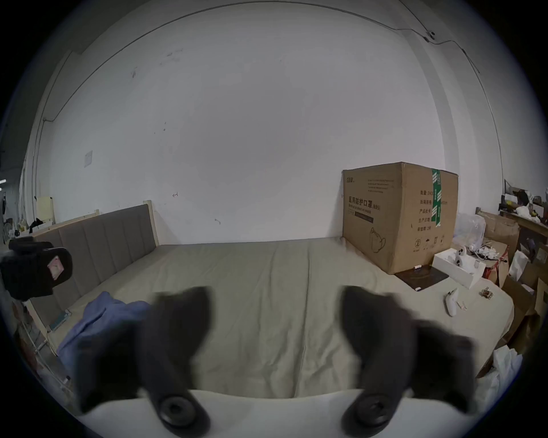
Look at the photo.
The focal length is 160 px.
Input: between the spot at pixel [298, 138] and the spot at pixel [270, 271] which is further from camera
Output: spot at pixel [298, 138]
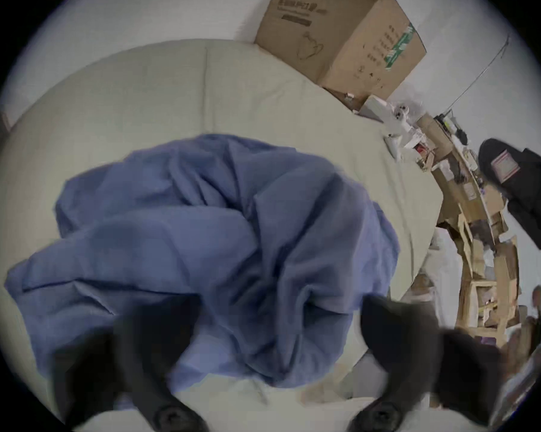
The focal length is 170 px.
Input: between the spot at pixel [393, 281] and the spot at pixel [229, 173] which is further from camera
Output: spot at pixel [393, 281]
